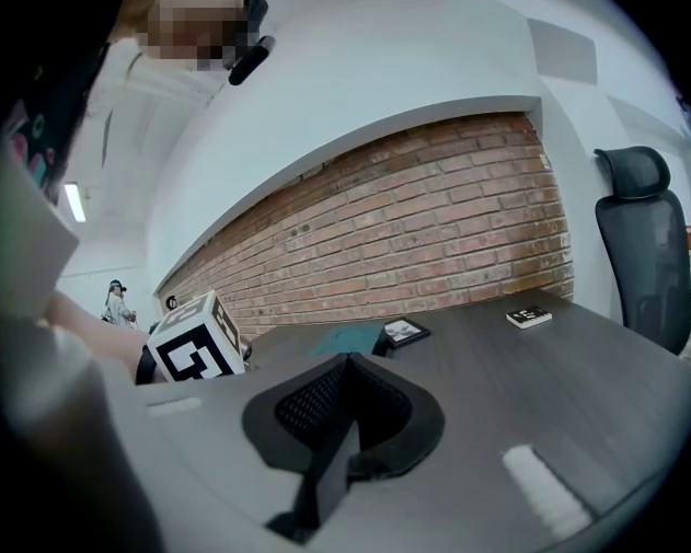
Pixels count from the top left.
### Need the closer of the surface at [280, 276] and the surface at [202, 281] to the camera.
The surface at [280, 276] is closest.

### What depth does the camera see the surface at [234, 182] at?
Around 0.678m.

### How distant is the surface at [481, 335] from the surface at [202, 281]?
Close to 1.885m.

